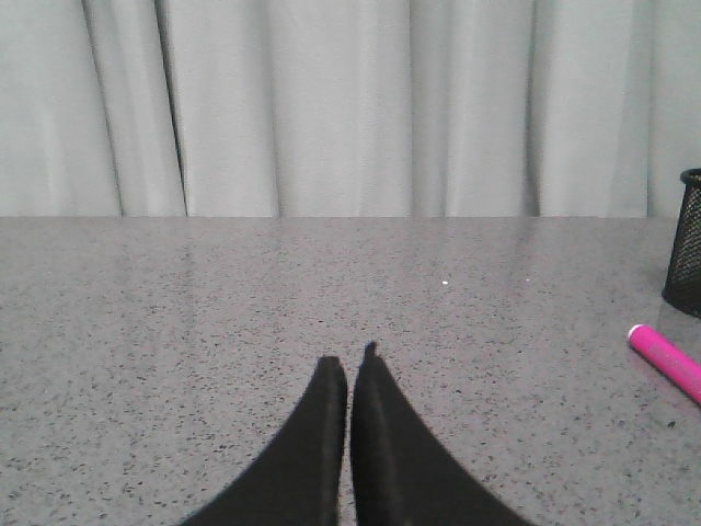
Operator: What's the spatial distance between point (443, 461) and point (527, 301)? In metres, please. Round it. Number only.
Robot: 0.36
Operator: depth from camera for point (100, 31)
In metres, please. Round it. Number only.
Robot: 0.57
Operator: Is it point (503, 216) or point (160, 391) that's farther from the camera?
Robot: point (503, 216)
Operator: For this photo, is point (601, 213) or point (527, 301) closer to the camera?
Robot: point (527, 301)
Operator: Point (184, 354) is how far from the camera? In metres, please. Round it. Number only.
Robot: 0.33
